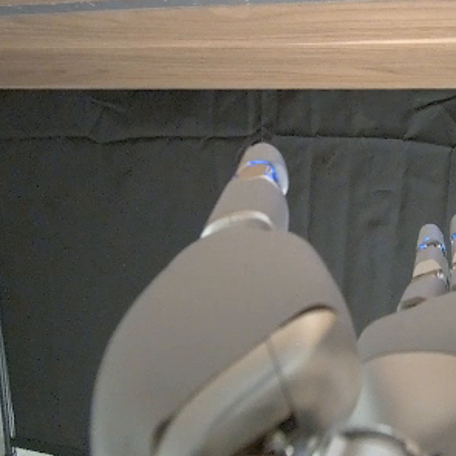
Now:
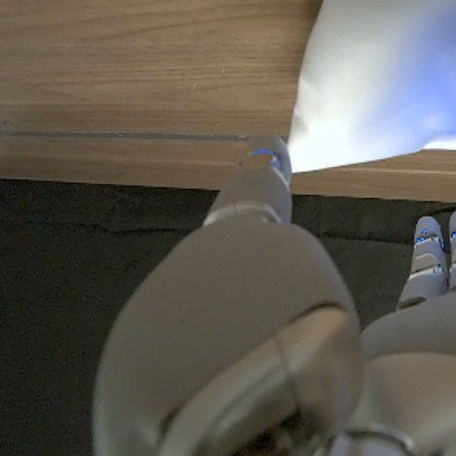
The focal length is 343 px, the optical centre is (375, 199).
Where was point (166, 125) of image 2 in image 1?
out of view
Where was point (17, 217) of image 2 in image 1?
[1, 133]
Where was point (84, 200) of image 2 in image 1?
[67, 112]
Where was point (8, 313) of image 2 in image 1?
[12, 229]
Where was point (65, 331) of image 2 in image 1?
[71, 242]
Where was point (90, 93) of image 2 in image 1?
out of view
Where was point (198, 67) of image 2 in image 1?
out of view
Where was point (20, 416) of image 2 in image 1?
[43, 320]
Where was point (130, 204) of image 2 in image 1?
[116, 114]
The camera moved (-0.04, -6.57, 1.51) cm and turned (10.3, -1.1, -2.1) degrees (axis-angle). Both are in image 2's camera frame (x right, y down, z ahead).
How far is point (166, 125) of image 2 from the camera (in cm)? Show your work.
Same point in image 1: out of view, so can't triangulate
Depth by eye ≈ 34.6 cm
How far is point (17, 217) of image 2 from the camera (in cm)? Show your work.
Same point in image 1: (1, 133)
Lens distortion: small, but non-square pixels can throw off triangulation
Depth by eye ≈ 84.2 cm
